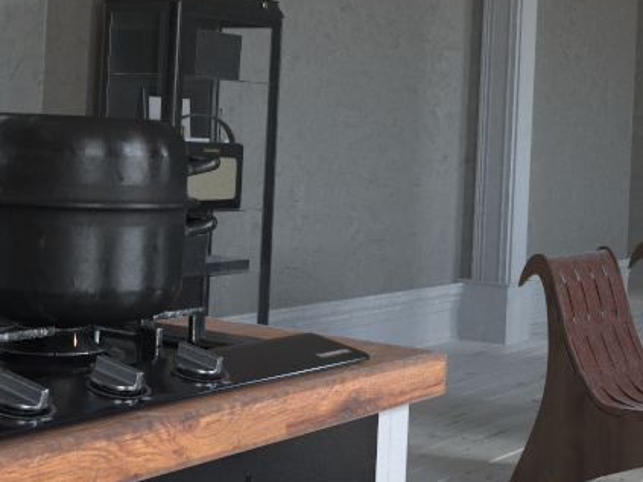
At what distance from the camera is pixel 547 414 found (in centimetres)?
384

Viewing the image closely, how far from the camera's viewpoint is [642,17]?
8.85 m

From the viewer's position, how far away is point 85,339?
3.32 ft

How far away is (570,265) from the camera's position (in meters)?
3.94

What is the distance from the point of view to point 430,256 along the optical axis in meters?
6.77

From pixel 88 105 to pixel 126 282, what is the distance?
3.51 meters

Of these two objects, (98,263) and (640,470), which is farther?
(640,470)

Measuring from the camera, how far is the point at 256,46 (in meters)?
4.39

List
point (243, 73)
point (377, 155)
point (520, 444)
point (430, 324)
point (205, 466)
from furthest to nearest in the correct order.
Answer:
point (430, 324) → point (377, 155) → point (520, 444) → point (243, 73) → point (205, 466)

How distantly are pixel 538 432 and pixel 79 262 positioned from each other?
3068 millimetres

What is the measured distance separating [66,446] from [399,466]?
0.43 m

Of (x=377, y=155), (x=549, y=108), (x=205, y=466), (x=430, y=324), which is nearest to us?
(x=205, y=466)

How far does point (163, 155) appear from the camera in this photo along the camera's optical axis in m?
0.96

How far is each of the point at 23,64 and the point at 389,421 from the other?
3507 millimetres

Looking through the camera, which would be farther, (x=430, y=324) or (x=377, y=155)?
(x=430, y=324)

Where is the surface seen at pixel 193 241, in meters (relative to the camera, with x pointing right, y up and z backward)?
(-0.40, 0.00, -4.21)

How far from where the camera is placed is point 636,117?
29.2 feet

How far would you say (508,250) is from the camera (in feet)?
22.6

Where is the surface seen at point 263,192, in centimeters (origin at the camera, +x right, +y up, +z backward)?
(-19, 16, -450)

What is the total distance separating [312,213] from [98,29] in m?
1.74

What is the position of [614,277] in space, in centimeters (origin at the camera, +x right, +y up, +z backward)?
(90, -11, -415)

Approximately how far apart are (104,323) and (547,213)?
7110mm
